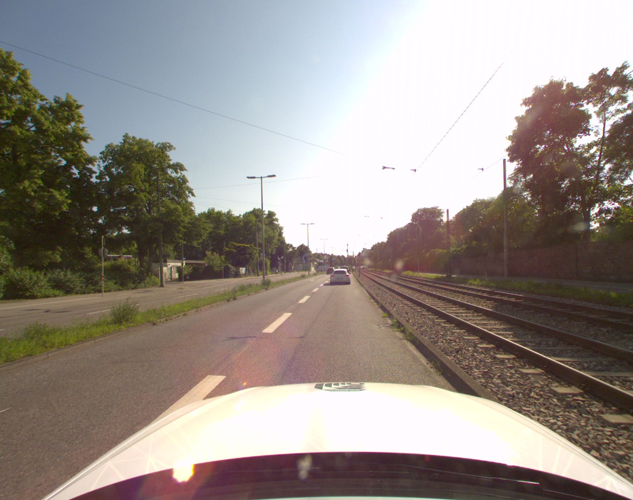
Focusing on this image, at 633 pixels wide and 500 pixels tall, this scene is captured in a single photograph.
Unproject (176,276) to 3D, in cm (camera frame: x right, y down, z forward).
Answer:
(-2470, 479, 5601)

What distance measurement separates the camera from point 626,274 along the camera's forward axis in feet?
49.7

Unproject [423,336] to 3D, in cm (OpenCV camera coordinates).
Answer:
(222, 175, 609)

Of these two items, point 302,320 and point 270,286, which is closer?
point 302,320

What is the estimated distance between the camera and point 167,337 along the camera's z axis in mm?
6886

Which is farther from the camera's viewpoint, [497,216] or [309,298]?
[497,216]

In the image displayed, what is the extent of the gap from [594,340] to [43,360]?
9732 mm

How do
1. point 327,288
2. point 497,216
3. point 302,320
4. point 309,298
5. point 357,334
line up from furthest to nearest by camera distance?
1. point 497,216
2. point 327,288
3. point 309,298
4. point 302,320
5. point 357,334

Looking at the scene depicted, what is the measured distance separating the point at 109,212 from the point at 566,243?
3638 centimetres

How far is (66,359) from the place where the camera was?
5424 millimetres

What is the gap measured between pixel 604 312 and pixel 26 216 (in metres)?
33.1

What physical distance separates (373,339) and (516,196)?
2311cm

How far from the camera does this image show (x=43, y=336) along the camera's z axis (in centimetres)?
642

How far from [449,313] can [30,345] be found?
9.63m

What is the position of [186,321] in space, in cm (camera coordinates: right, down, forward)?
(-373, 207, 906)

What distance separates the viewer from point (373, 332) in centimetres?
701

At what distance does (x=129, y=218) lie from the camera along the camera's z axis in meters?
28.2

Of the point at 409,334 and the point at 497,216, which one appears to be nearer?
the point at 409,334

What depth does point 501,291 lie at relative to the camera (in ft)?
50.5

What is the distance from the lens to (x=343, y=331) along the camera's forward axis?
7.21 metres

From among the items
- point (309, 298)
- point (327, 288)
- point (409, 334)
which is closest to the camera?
point (409, 334)

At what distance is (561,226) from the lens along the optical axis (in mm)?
19849

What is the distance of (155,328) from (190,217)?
84.3 ft
